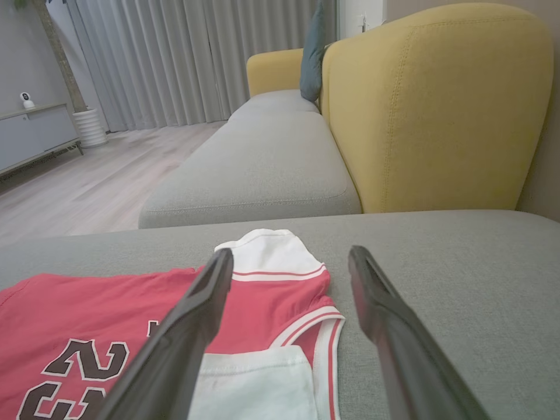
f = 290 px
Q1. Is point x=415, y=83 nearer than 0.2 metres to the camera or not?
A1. Nope.

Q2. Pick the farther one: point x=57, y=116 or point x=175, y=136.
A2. Point x=175, y=136.

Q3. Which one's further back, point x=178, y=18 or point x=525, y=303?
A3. Point x=178, y=18.

